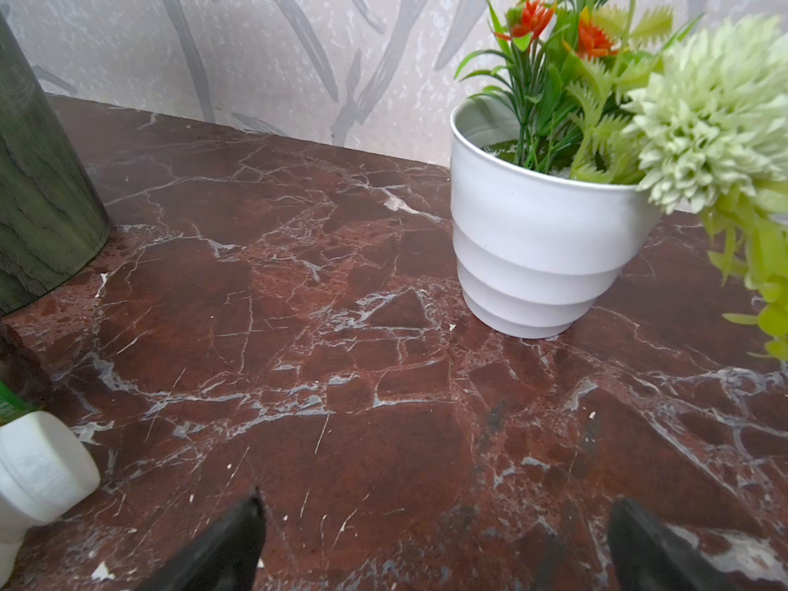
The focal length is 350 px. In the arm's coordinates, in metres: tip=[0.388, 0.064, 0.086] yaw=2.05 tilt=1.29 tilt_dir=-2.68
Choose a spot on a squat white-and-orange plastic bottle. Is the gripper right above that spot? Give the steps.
Squat white-and-orange plastic bottle: pixel (27, 472)
Where the gripper would land: (416, 586)
Offset right in the picture ≈ -0.150 m
Offset up in the picture ≈ 0.025 m
Picture right, in the arm's axes = (cos(yaw), sin(yaw)) = (cos(2.05), sin(2.05)) = (-0.461, 0.887)
Picture up, in the arm's axes = (-sin(yaw), cos(yaw)) = (-0.887, -0.461)
Move = offset right × picture right + offset up × picture up = -0.150 × (-0.461, 0.887) + 0.025 × (-0.887, -0.461) = (0.047, -0.145) m
Target = tip + move = (0.388, 0.064) + (0.047, -0.145) = (0.435, -0.081) m
Distance to move = √(0.047² + (-0.145)²) = 0.152 m
Lined up (within 0.02 m)? 0.152 ≥ 0.02, so no
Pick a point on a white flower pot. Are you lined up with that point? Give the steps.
White flower pot: pixel (549, 236)
Where the gripper would land: (416, 586)
Offset right in the picture ≈ 0.059 m
Offset up in the picture ≈ 0.113 m
Picture right, in the arm's axes = (cos(yaw), sin(yaw)) = (cos(2.05), sin(2.05)) = (-0.461, 0.887)
Picture up, in the arm's axes = (-sin(yaw), cos(yaw)) = (-0.887, -0.461)
Move = offset right × picture right + offset up × picture up = 0.059 × (-0.461, 0.887) + 0.113 × (-0.887, -0.461) = (-0.127, 0.000) m
Target = tip + move = (0.388, 0.064) + (-0.127, 0.000) = (0.261, 0.064) m
Distance to move = √((-0.127)² + 0.000²) = 0.127 m
Lined up (within 0.02 m)? 0.127 ≥ 0.02, so no
